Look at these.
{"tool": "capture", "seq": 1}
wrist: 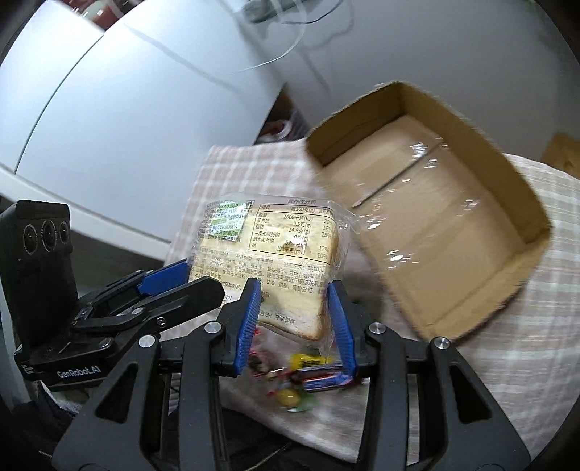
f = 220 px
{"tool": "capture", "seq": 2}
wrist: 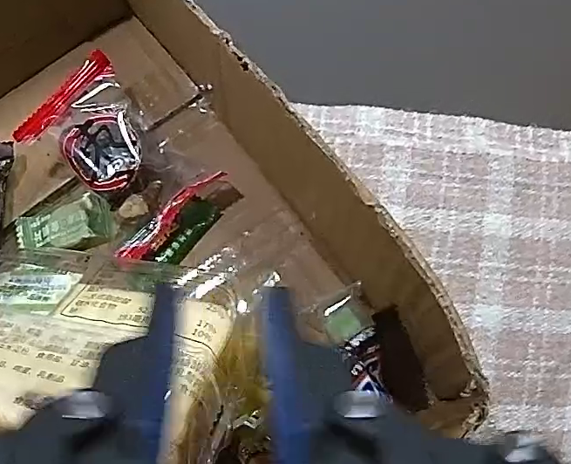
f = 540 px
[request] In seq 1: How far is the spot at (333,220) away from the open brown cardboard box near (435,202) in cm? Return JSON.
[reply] {"result_cm": 15.8}
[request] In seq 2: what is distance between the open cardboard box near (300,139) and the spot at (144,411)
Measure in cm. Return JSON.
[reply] {"result_cm": 10.7}
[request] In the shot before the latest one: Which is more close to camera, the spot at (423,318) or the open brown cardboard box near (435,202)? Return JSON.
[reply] {"result": "spot at (423,318)"}
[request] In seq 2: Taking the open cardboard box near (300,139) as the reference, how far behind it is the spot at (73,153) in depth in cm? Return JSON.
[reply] {"result_cm": 3.0}
